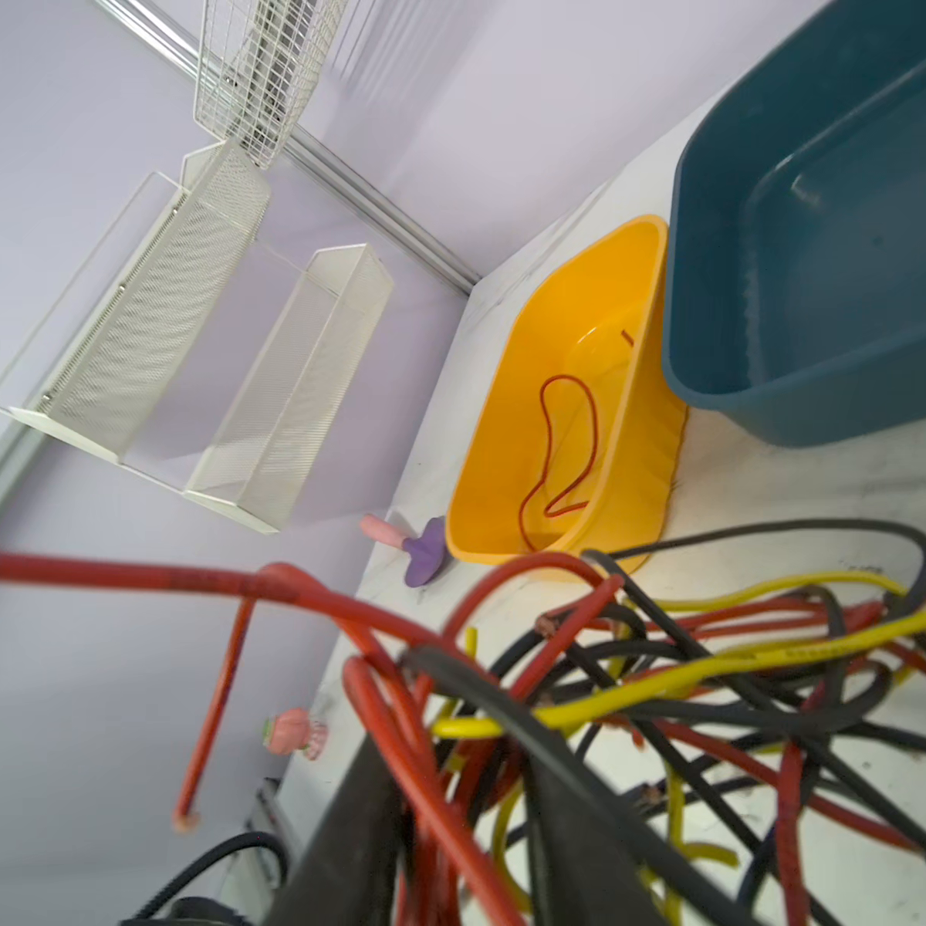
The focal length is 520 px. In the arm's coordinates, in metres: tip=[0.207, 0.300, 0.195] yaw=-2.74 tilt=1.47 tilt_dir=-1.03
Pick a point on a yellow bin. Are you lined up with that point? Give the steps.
Yellow bin: pixel (649, 448)
Going straight down, the gripper lands at: (465, 749)
Gap right in the picture: about 0.002 m
Gap up in the picture: about 0.191 m
Picture right, in the arm's axes = (cos(yaw), sin(yaw)) = (cos(-2.74), sin(-2.74)) = (-0.920, -0.391)
Picture up, in the arm's axes = (-sin(yaw), cos(yaw)) = (0.391, -0.920)
Move = gap right * picture right + gap up * picture up = 0.002 * (-0.920, -0.391) + 0.191 * (0.391, -0.920) = (0.073, -0.177) m
Goal = tip + move = (0.207, 0.300) + (0.073, -0.177) = (0.280, 0.123) m
Length of the move = sqrt(0.073^2 + (-0.177)^2) = 0.191 m
Lined up (within 0.02 m)? 0.191 >= 0.02, so no
